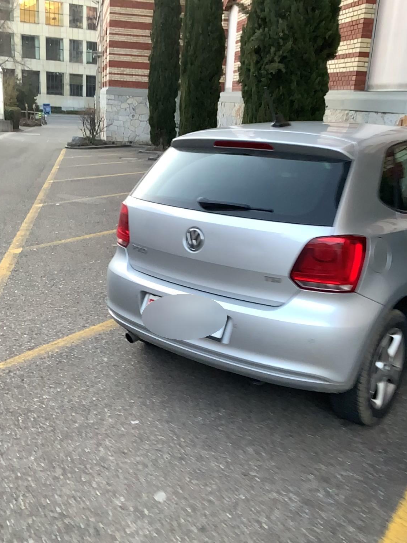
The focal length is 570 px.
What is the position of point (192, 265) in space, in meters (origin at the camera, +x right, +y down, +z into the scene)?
(-0.06, -0.03, 2.77)

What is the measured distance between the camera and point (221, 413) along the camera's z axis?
2.95 m

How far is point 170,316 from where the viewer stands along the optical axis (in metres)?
2.82

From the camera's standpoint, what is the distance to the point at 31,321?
400 centimetres

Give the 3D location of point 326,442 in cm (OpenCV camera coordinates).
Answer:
(59, 82, 275)

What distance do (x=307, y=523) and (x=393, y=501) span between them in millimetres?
400

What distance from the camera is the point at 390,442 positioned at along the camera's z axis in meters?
2.77

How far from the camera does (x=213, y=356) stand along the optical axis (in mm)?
2674

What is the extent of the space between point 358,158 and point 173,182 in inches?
37.0

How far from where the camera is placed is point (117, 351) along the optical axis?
11.9 feet

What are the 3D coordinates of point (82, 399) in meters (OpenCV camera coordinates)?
(-0.65, 0.69, 3.03)

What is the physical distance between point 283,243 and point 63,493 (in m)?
1.38

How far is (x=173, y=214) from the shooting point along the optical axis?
274 cm

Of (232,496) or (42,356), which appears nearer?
(232,496)

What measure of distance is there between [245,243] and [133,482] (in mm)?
1134

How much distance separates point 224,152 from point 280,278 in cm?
75

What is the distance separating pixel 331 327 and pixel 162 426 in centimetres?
100

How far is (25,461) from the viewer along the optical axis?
2474mm

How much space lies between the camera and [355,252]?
241 cm
